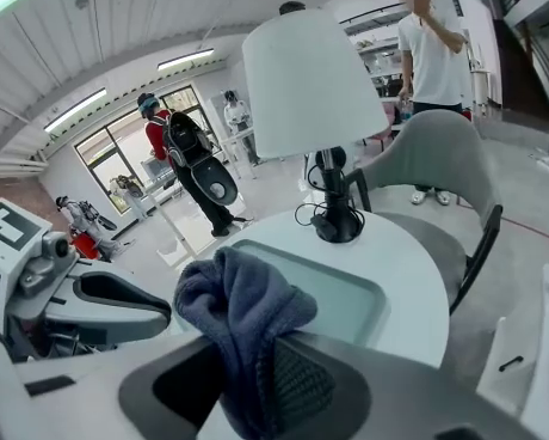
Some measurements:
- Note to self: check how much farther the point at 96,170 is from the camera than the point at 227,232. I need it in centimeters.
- 93.9 cm
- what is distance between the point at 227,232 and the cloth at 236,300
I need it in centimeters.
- 192.0 cm
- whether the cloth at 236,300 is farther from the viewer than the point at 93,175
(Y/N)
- N
